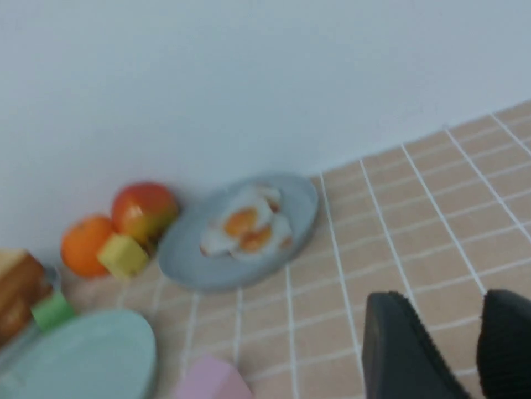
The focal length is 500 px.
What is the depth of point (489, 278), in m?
0.362
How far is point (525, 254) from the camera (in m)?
0.366
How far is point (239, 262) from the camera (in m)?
0.504
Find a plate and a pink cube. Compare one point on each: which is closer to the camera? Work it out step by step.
Plate: at (201, 273), depth ~ 51.9 cm
Pink cube: at (214, 381), depth ~ 34.5 cm
Depths: 34.5 < 51.9
Closer: pink cube
